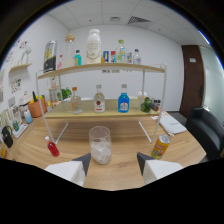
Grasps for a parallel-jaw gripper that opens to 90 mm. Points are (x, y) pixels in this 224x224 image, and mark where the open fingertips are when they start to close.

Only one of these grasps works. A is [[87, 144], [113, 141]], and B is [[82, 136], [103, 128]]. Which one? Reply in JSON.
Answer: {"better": "A", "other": "slips"}

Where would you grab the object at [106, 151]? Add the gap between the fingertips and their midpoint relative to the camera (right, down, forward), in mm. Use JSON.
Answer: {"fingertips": [[86, 141], [113, 138]], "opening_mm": 86, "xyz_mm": [-36, 84, 256]}

